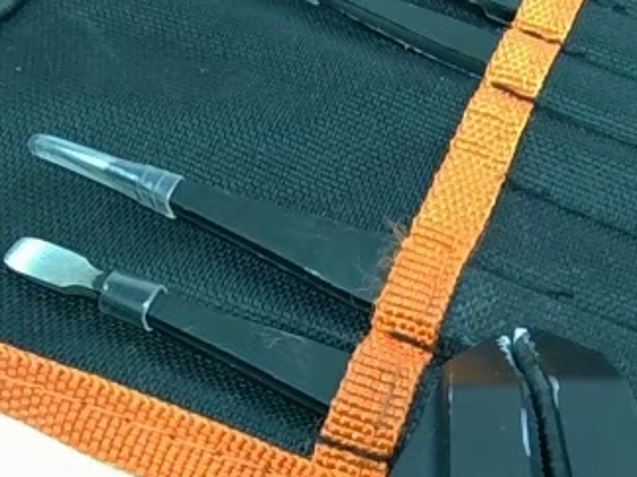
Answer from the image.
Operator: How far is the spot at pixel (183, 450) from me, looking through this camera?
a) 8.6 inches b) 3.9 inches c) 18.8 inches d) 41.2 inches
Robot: b) 3.9 inches
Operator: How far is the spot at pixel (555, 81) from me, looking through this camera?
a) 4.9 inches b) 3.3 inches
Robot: a) 4.9 inches
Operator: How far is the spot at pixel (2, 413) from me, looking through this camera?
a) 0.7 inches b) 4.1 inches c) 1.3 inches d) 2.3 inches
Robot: b) 4.1 inches
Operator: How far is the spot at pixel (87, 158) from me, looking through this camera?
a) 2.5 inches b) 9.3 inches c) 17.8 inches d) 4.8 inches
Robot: d) 4.8 inches
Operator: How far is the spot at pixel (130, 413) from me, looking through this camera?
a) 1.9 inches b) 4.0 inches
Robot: b) 4.0 inches
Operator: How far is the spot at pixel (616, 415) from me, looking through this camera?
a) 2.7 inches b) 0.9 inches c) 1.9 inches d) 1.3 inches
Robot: a) 2.7 inches
